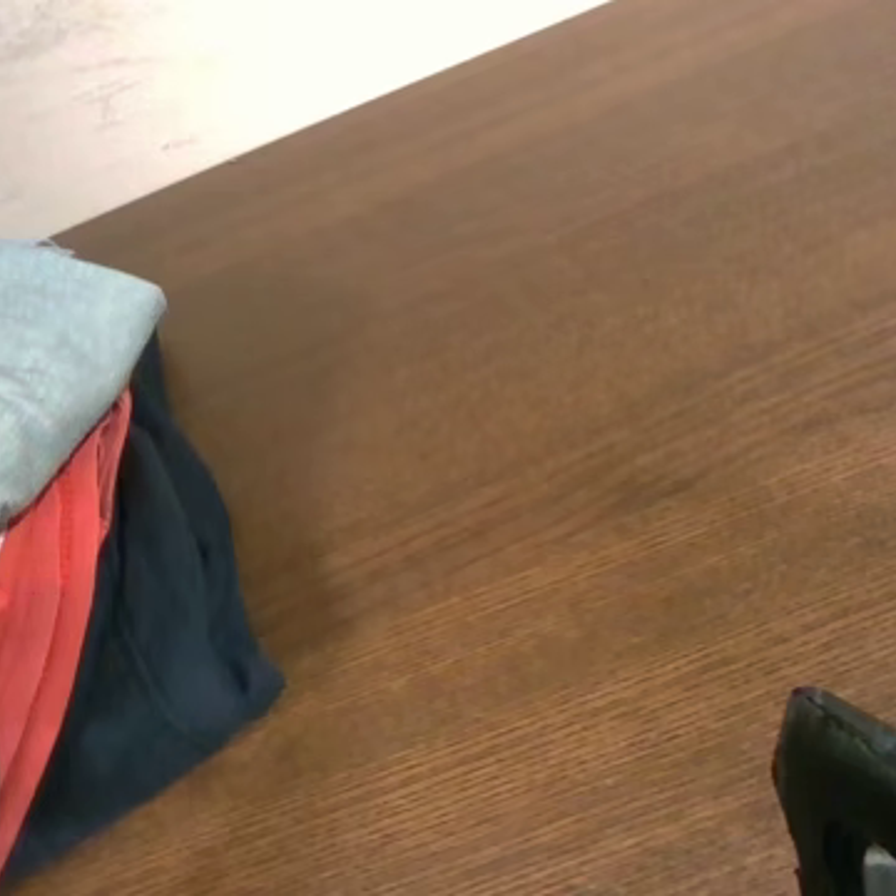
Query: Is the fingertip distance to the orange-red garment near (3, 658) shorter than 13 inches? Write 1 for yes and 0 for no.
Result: 1
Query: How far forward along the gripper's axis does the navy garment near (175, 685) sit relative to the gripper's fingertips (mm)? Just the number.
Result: 111
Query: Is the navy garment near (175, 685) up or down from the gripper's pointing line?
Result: down
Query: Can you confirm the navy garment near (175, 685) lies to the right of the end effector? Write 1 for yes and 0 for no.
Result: 0
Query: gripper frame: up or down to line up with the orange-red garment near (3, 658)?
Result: down
